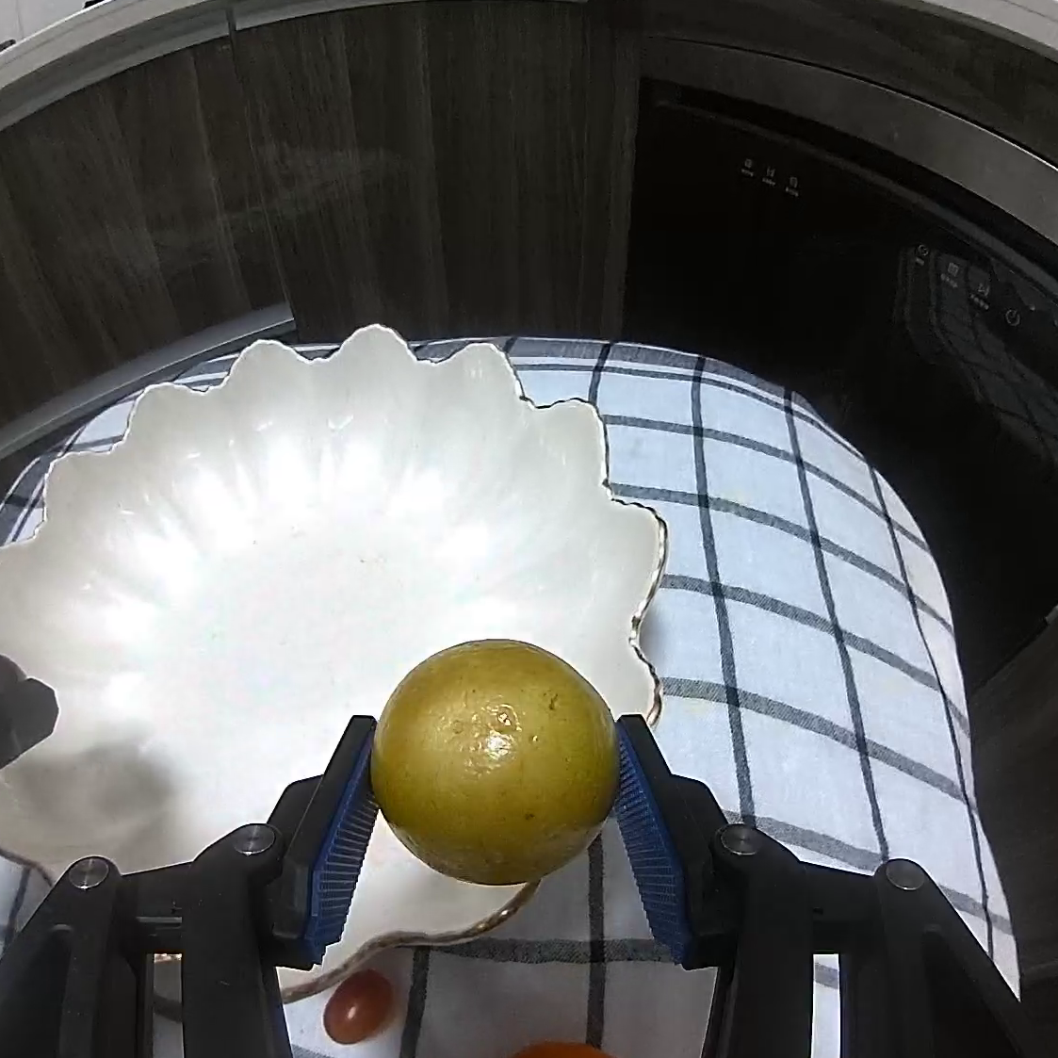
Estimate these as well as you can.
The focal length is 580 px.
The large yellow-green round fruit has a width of forty-two millimetres.
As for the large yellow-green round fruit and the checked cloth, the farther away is the checked cloth.
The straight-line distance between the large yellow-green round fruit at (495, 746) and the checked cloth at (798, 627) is one hundred ninety-five millimetres.
